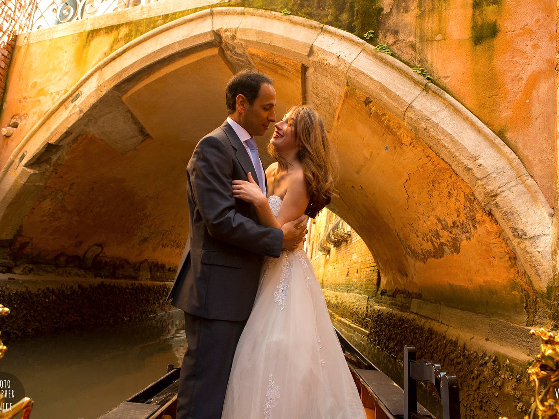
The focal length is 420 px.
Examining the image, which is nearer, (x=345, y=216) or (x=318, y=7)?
(x=318, y=7)

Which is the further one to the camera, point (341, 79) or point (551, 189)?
point (341, 79)

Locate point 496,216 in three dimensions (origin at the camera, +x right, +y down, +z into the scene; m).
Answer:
(1.38, 0.04, 2.66)

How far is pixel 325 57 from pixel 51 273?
190 inches

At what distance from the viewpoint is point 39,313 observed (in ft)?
17.9

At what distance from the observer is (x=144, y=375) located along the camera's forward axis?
4281 millimetres

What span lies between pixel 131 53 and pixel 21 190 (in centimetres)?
207

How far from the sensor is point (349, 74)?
3.20 m

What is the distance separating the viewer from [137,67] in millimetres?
4252

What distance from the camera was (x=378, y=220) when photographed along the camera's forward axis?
16.2 ft

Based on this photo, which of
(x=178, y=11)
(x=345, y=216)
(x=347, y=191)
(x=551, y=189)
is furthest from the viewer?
(x=345, y=216)

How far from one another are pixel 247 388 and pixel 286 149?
0.90 m

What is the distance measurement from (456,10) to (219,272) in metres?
2.88

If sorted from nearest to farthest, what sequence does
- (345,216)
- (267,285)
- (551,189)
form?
(267,285), (551,189), (345,216)

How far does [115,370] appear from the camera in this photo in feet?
14.6

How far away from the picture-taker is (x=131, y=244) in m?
7.46

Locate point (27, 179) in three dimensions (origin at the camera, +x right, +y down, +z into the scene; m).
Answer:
(-2.84, -0.34, 4.89)

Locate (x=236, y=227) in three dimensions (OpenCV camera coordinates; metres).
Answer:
(-0.13, 0.06, 1.32)

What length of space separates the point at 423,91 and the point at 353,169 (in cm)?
143

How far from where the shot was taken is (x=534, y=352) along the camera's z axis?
2457 mm

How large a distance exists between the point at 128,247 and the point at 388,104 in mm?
5755

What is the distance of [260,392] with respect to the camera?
1.31 meters

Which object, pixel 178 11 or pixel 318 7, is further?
pixel 178 11
